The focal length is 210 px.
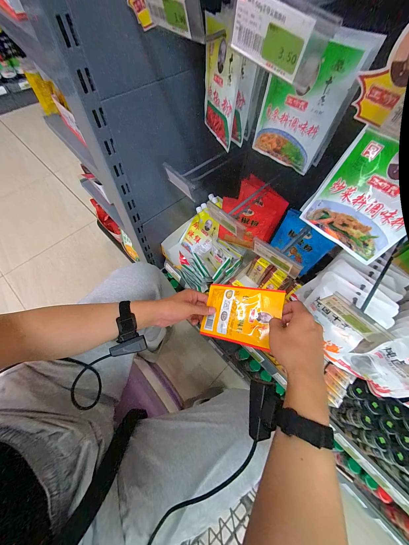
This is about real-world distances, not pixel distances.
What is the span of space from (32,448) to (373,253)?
600 millimetres

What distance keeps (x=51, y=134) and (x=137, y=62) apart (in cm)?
170.3

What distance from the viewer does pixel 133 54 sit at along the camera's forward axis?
0.410 metres

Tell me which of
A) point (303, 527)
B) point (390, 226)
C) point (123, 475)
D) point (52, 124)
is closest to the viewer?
point (303, 527)

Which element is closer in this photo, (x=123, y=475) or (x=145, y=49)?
(x=123, y=475)

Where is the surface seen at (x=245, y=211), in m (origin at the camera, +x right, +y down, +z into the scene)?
(0.097, -0.145, 0.488)

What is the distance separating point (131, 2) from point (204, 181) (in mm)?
403

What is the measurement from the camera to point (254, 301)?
16.61 inches

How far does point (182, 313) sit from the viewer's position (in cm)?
43.6

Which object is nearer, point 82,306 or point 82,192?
point 82,306

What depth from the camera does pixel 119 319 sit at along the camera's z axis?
15.99 inches

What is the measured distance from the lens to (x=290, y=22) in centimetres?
17.0

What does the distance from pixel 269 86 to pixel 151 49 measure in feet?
0.895

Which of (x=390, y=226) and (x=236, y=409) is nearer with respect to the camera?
(x=390, y=226)

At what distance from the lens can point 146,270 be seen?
0.513m

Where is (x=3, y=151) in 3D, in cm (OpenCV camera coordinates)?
(-146.1, -87.9, 148.9)

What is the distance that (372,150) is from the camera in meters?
0.220

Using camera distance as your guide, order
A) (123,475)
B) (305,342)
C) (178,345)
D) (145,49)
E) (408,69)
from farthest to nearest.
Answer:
(178,345) → (145,49) → (123,475) → (305,342) → (408,69)

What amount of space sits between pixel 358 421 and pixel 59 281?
142.4 cm

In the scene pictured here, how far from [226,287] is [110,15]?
20.38 inches

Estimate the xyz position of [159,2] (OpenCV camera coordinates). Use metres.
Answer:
(-0.053, -0.317, 0.240)

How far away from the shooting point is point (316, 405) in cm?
24.8

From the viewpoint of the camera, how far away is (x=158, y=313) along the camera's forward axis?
43.5cm
